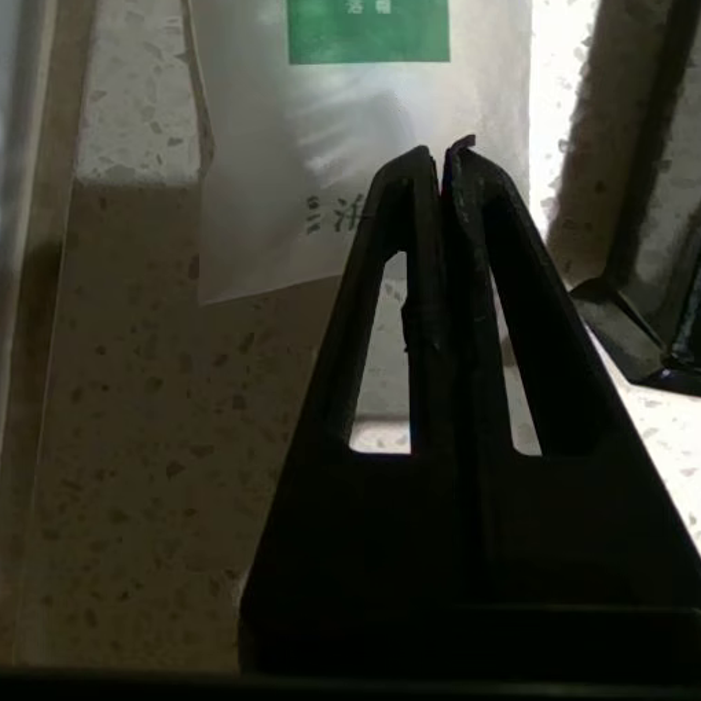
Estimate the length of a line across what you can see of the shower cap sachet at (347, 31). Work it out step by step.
Physical size ≈ 6.4 cm
Edge pixels: (191, 42), (529, 19)
Apparent size = √((529 − 191)² + (42 − 19)²) = 339 px
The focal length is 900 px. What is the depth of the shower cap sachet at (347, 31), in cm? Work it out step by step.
Distance from the camera = focal length × physical size ÷ apparent size = 900 × 6.4 ÷ 339 = 17.0 cm
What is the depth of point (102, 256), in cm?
18.2
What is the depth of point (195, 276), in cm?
18.4
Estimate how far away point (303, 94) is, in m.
0.16
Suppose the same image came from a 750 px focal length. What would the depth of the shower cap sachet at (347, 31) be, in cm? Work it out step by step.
Distance from the camera = focal length × physical size ÷ apparent size = 750 × 6.4 ÷ 339 = 14.2 cm
